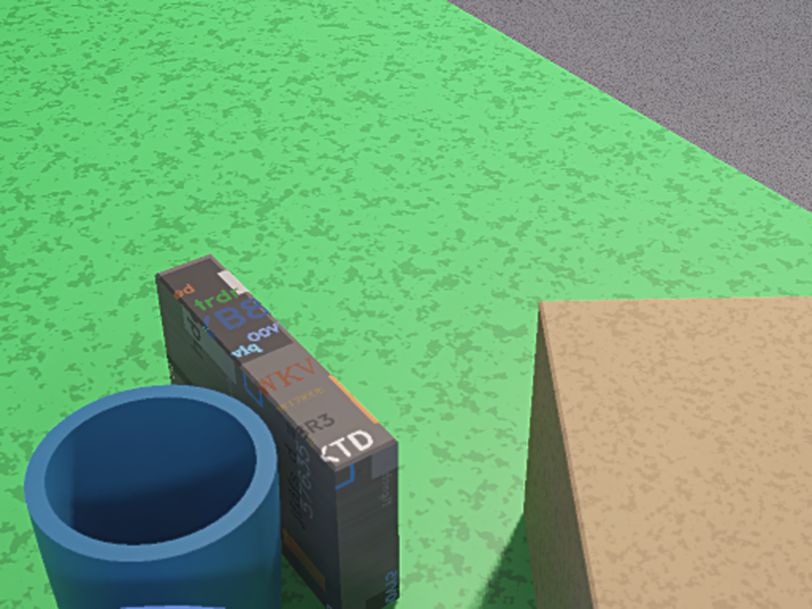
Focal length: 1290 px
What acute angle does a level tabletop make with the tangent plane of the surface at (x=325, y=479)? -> 90°
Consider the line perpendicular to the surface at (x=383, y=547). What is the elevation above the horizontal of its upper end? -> 0°
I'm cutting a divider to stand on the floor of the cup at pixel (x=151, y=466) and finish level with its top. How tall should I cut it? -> 0.05 m
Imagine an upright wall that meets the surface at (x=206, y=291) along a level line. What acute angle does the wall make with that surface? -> 90°
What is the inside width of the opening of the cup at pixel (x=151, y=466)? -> 0.05 m
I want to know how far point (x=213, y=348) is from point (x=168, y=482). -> 0.04 m
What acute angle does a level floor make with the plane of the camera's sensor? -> 53°
